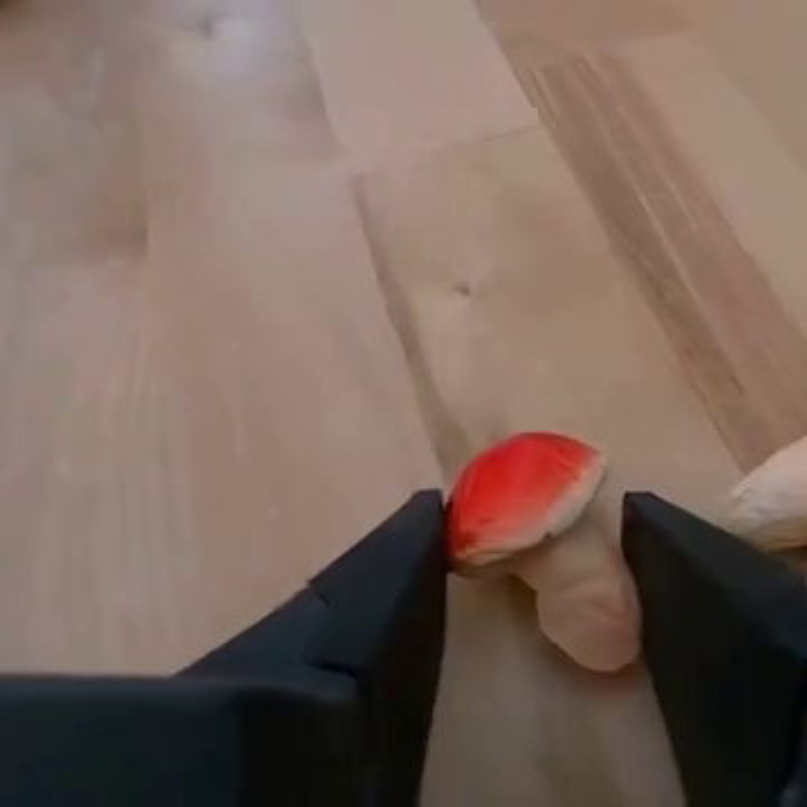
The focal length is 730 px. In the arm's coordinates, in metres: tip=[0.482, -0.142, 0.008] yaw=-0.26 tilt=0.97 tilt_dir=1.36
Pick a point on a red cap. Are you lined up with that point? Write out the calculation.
Red cap: pixel (530, 503)
Spot straight below the gripper: (539, 537)
Gap right in the image ≈ -0.001 m
Gap up in the image ≈ 0.001 m
Image right, in the arm's axes = (cos(yaw), sin(yaw)) = (cos(-0.26), sin(-0.26)) = (0.966, -0.257)
Image up, in the arm's axes = (-sin(yaw), cos(yaw)) = (0.257, 0.966)
Move = gap right * image right + gap up * image up = -0.001 * (0.966, -0.257) + 0.001 * (0.257, 0.966) = (-0.001, 0.001) m
New position = tip + move = (0.482, -0.142) + (-0.001, 0.001) = (0.481, -0.141) m
Length of the move = sqrt((-0.001)^2 + 0.001^2) = 0.001 m
Lined up (within 0.02 m)? 0.001 < 0.02, so yes
